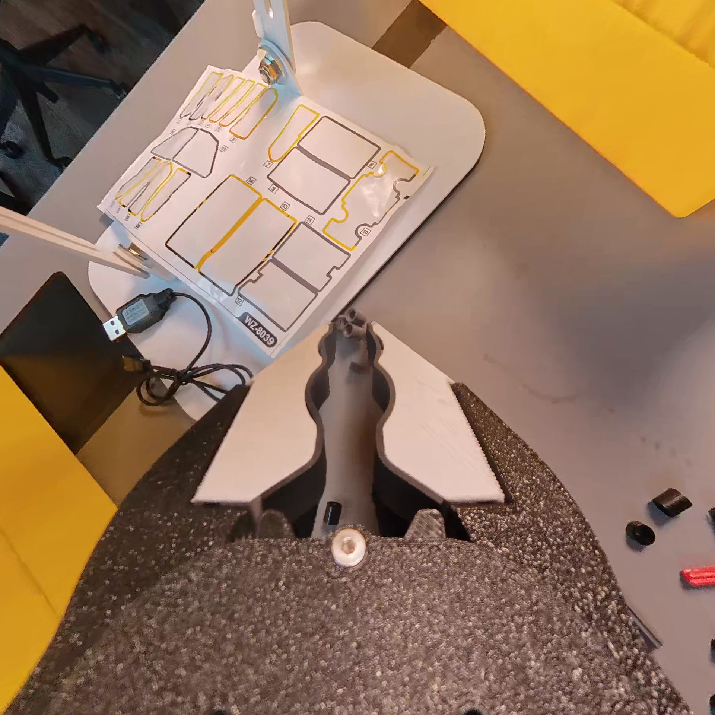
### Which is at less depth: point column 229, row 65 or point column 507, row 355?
point column 507, row 355

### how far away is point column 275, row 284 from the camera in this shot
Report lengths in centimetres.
approximately 15.4 centimetres

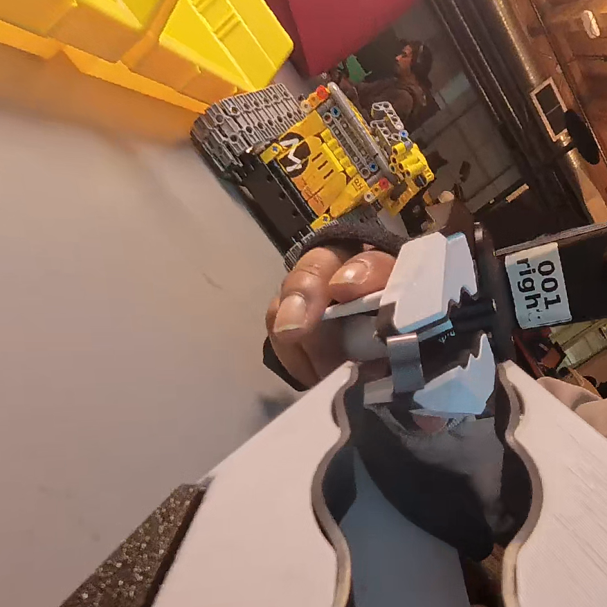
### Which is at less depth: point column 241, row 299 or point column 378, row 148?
point column 241, row 299

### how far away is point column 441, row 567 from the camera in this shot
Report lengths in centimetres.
approximately 33.4 centimetres

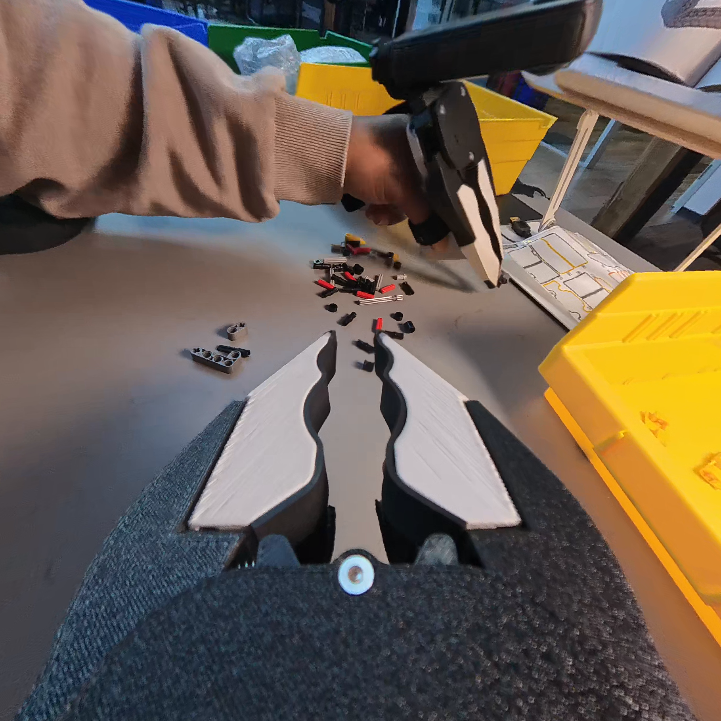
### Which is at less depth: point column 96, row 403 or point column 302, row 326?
point column 96, row 403

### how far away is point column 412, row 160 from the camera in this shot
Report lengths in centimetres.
approximately 25.2 centimetres

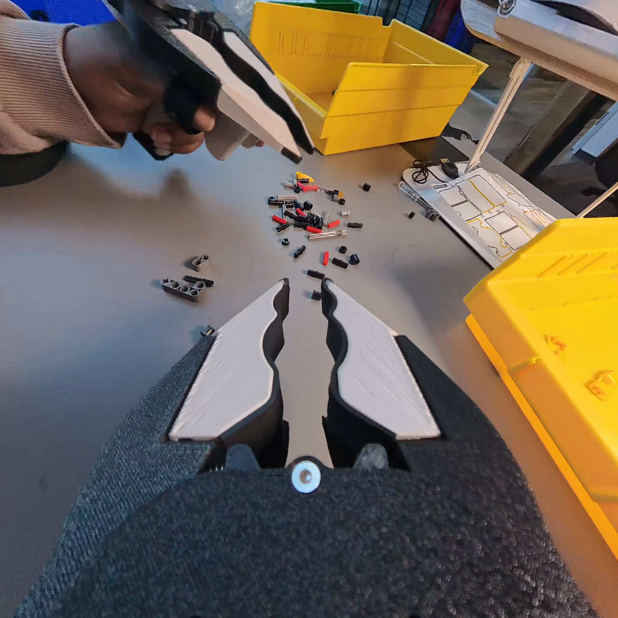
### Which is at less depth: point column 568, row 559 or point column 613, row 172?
point column 568, row 559

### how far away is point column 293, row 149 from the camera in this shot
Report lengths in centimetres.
approximately 19.1 centimetres

